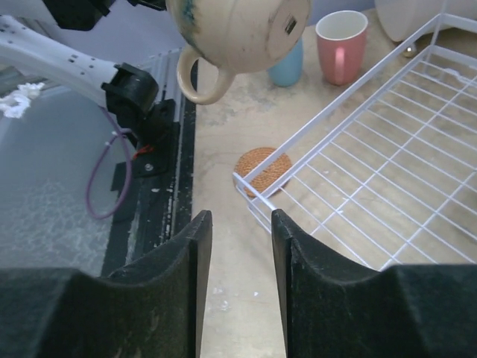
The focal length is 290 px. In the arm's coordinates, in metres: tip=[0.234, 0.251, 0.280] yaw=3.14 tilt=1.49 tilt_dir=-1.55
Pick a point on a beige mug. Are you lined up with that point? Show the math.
Beige mug: at (242, 36)
Where the gripper would land if lowered vertically: (296, 311)
Offset right in the image ~ 0.006 m (measured in the arm's xy plane; from this camera angle, the point appears left of the landing spot)
Offset up in the image ~ 0.126 m
Image right, in the arm's axes = (cos(yaw), sin(yaw)) = (cos(3.14), sin(3.14)) = (-1.000, 0.002)
Image up, in the arm's axes = (-sin(yaw), cos(yaw)) = (-0.002, -1.000)
Move = offset right * image right + offset up * image up = 0.006 * (-1.000, 0.002) + 0.126 * (-0.002, -1.000) = (-0.006, -0.126) m
Goal = tip + move = (0.234, 0.251) + (-0.006, -0.126) = (0.228, 0.125) m
Distance to move = sqrt((-0.006)**2 + (-0.126)**2) = 0.126 m
Lined up (within 0.02 m)? 0.126 >= 0.02, so no
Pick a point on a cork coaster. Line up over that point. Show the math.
Cork coaster: at (252, 158)
Where the gripper would land if lowered vertically: (296, 311)
Offset right in the image ~ -0.050 m
Offset up in the image ~ 0.248 m
Image right, in the arm's axes = (cos(yaw), sin(yaw)) = (cos(3.14), sin(3.14)) = (-1.000, 0.002)
Image up, in the arm's axes = (-sin(yaw), cos(yaw)) = (-0.002, -1.000)
Move = offset right * image right + offset up * image up = -0.050 * (-1.000, 0.002) + 0.248 * (-0.002, -1.000) = (0.050, -0.248) m
Goal = tip + move = (0.234, 0.251) + (0.050, -0.248) = (0.284, 0.003) m
Distance to move = sqrt(0.050**2 + (-0.248)**2) = 0.253 m
Lined up already (within 0.02 m)? 0.253 >= 0.02, so no
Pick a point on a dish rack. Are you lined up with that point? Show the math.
Dish rack: at (383, 188)
Where the gripper would land if lowered vertically: (296, 311)
Offset right in the image ~ 0.142 m
Offset up in the image ~ 0.157 m
Image right, in the arm's axes = (cos(yaw), sin(yaw)) = (cos(3.14), sin(3.14)) = (-1.000, 0.002)
Image up, in the arm's axes = (-sin(yaw), cos(yaw)) = (-0.002, -1.000)
Move = offset right * image right + offset up * image up = 0.142 * (-1.000, 0.002) + 0.157 * (-0.002, -1.000) = (-0.142, -0.157) m
Goal = tip + move = (0.234, 0.251) + (-0.142, -0.157) = (0.092, 0.094) m
Distance to move = sqrt((-0.142)**2 + (-0.157)**2) = 0.212 m
Lined up (within 0.02 m)? 0.212 >= 0.02, so no
